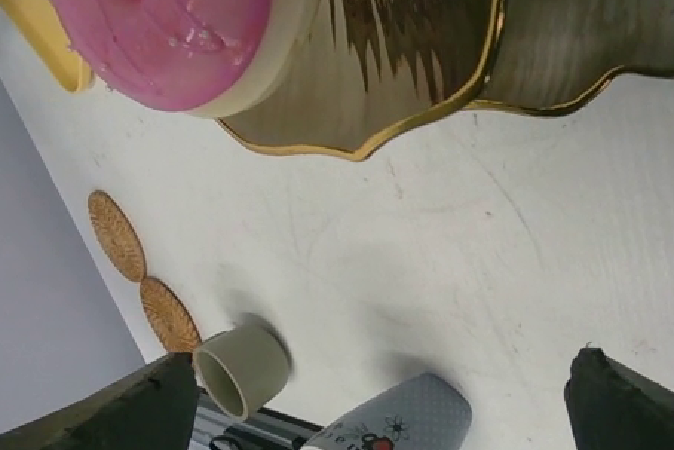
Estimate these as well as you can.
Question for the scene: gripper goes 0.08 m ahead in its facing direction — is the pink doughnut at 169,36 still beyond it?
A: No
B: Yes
A: No
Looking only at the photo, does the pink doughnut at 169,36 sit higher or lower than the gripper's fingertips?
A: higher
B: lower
A: higher
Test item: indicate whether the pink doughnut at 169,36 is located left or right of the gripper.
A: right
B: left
B: left
